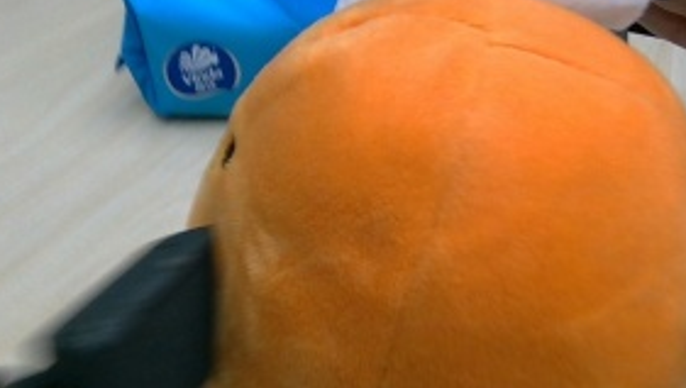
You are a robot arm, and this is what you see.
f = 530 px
<question>does pixel (x=677, y=135) sit closer to the lens than pixel (x=98, y=57) does
(Y/N)</question>
<answer>Y.</answer>
<question>Pixel (x=638, y=47) vs pixel (x=135, y=381), which is nearer the lens?</question>
<answer>pixel (x=135, y=381)</answer>
<question>I want to know how far pixel (x=308, y=159) is from the camera. I need it in inches. Round it. Just the number.</question>
<answer>3</answer>
<question>Give the depth of pixel (x=533, y=30) relative to the camera. I need it in inches. Round it. Just the number.</question>
<answer>3</answer>
<question>Give me the range from the camera to pixel (x=235, y=191). I need it in inches. Round it. Just the number.</question>
<answer>3</answer>
<question>distance from pixel (x=135, y=381) to pixel (x=533, y=30)? I need it in inches. Round it. Just the number.</question>
<answer>3</answer>
<question>Calculate the distance from the ball located at (x=450, y=252) to pixel (x=638, y=47). I need it in inches. Round it. Just the number.</question>
<answer>15</answer>
